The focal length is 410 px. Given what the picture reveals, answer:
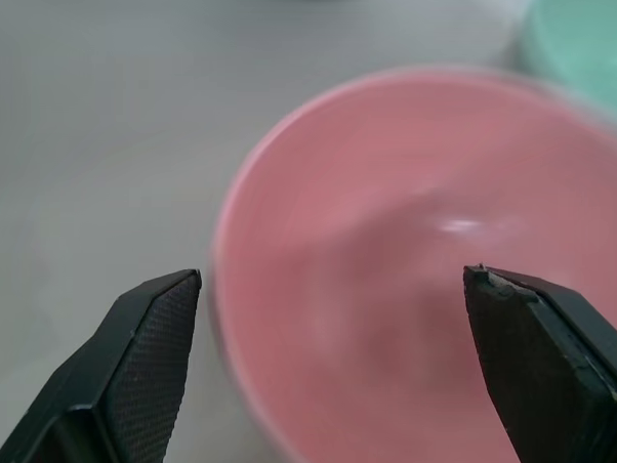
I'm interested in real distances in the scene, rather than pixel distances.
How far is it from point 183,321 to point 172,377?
1.3 cm

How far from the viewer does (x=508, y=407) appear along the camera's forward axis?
79mm

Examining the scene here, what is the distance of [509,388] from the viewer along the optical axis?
79 millimetres

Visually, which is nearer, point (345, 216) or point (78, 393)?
point (78, 393)

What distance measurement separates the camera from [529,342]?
73mm

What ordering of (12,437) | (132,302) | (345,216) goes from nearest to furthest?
1. (12,437)
2. (132,302)
3. (345,216)

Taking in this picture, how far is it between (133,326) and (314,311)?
0.241 ft

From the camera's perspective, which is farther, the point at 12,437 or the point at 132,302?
the point at 132,302

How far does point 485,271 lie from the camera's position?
0.095 metres

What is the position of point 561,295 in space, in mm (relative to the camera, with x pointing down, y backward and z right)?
(12, -74, 46)

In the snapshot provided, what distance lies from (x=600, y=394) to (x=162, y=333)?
0.072 meters

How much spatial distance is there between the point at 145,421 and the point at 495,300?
7.3 cm

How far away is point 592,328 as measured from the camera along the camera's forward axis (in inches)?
2.60

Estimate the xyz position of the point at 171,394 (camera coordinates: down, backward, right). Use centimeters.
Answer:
(3.3, -8.0, -2.8)

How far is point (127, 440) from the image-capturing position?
61mm

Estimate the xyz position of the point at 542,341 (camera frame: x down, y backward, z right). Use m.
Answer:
(0.019, -0.069, 0.040)

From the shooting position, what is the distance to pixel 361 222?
0.492 feet

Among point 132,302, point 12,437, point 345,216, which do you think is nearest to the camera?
point 12,437

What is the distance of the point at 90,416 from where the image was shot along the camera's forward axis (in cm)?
5.5

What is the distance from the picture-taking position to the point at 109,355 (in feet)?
0.203

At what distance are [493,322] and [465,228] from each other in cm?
7.4

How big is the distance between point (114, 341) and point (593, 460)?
0.075 metres
